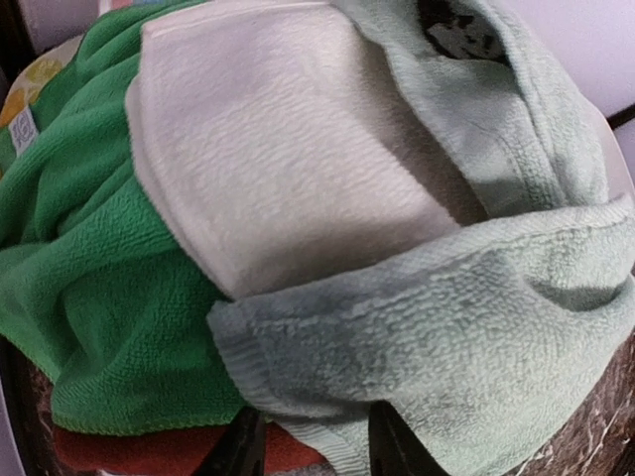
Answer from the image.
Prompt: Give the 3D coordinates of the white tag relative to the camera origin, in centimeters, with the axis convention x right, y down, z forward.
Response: [-18.3, -7.1, 15.6]

